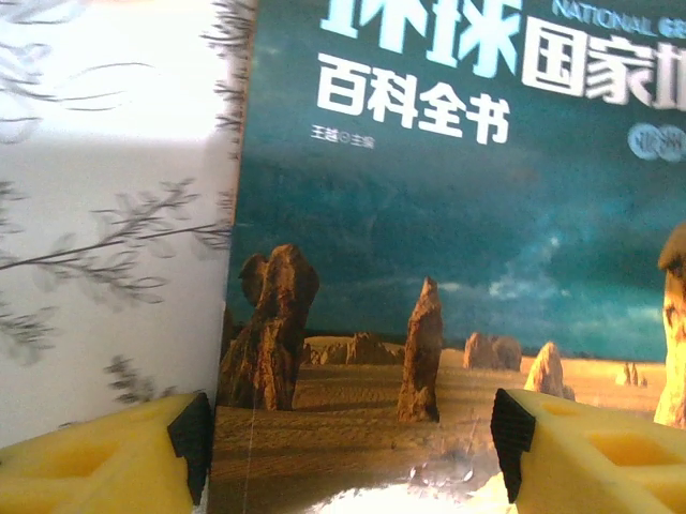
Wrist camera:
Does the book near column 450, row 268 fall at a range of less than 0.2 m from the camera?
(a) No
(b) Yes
b

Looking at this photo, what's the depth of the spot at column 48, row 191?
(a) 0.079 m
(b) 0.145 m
a

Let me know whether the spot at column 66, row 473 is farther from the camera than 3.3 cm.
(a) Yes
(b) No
a

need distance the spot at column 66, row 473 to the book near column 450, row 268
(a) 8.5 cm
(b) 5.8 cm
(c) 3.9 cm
a

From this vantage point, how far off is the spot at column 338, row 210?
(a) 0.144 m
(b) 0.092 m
b

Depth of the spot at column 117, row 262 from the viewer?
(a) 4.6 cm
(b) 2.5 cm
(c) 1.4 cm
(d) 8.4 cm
d

